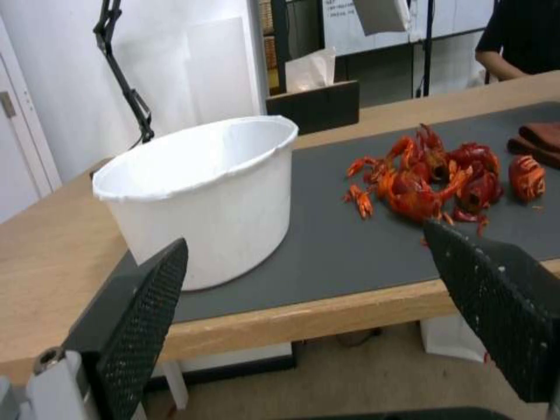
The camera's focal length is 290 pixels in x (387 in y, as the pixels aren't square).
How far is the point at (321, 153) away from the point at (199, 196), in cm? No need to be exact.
33 centimetres
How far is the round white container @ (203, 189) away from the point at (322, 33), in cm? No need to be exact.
238 centimetres
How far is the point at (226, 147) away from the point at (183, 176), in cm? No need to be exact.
8 centimetres
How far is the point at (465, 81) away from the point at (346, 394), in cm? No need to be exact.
264 centimetres
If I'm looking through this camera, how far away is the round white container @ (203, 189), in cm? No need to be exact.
26 centimetres
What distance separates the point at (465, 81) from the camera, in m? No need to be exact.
2.68 metres
